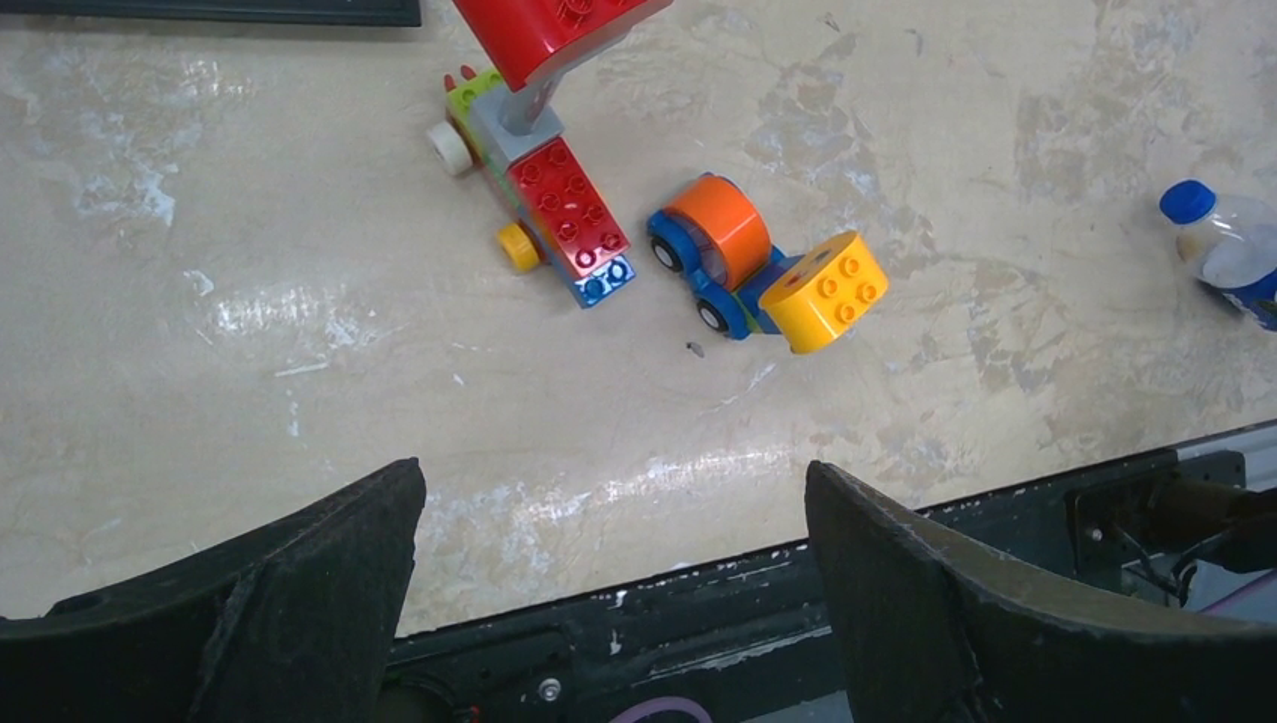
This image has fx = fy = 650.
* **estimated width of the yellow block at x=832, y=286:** 2.3 inches
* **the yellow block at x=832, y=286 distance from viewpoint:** 12.1 inches
